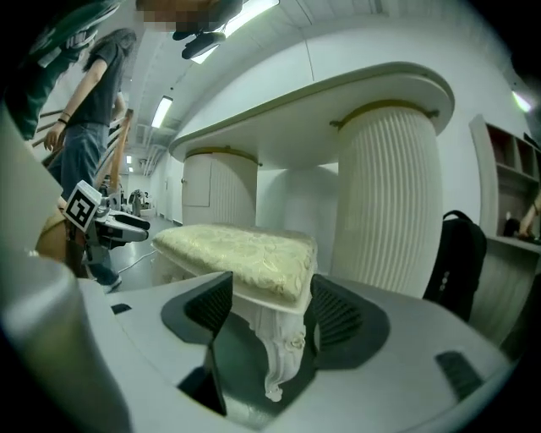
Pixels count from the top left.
Measured from the camera, point (207, 178) is 19 inches away.
The estimated depth of point (327, 221) from the camera is 33 inches.
The distance from the camera to point (214, 112) comes out to 55 inches.
Looking through the camera, point (190, 131) is about 72 inches away.
Of the two, point (328, 217) and point (285, 224), the farther is point (285, 224).
